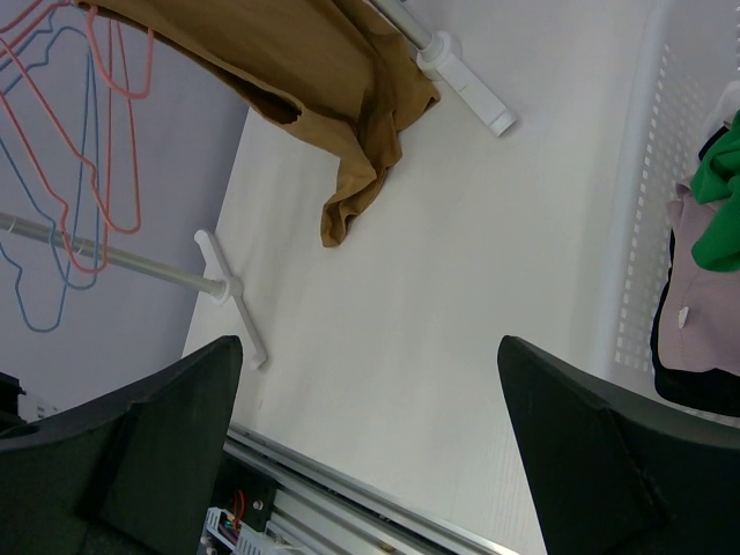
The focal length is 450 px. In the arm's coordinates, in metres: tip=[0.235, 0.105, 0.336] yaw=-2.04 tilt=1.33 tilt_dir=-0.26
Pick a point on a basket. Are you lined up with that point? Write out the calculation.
Basket: pixel (687, 64)
Where the gripper would land, going straight down: (617, 413)
Error right in the image ≈ 0.117 m
Error up in the image ≈ 0.252 m
Image right, in the arm's axes = (cos(yaw), sin(yaw)) = (cos(-2.04), sin(-2.04)) = (-0.452, -0.892)
Image up, in the arm's axes = (-sin(yaw), cos(yaw)) = (0.892, -0.452)
Move = error right * image right + error up * image up = 0.117 * (-0.452, -0.892) + 0.252 * (0.892, -0.452) = (0.172, -0.218) m
New position = tip + move = (0.235, 0.105) + (0.172, -0.218) = (0.407, -0.113) m
Distance to move = sqrt(0.172^2 + (-0.218)^2) = 0.278 m
Lined up (within 0.02 m)? 0.278 >= 0.02, so no
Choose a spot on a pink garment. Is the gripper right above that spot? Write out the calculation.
Pink garment: pixel (700, 317)
Where the gripper would land, going straight down: (617, 413)
Error right in the image ≈ 0.079 m
Error up in the image ≈ 0.047 m
Image right, in the arm's axes = (cos(yaw), sin(yaw)) = (cos(-2.04), sin(-2.04)) = (-0.452, -0.892)
Image up, in the arm's axes = (-sin(yaw), cos(yaw)) = (0.892, -0.452)
Move = error right * image right + error up * image up = 0.079 * (-0.452, -0.892) + 0.047 * (0.892, -0.452) = (0.006, -0.092) m
New position = tip + move = (0.235, 0.105) + (0.006, -0.092) = (0.241, 0.013) m
Distance to move = sqrt(0.006^2 + (-0.092)^2) = 0.092 m
Lined up (within 0.02 m)? 0.092 >= 0.02, so no
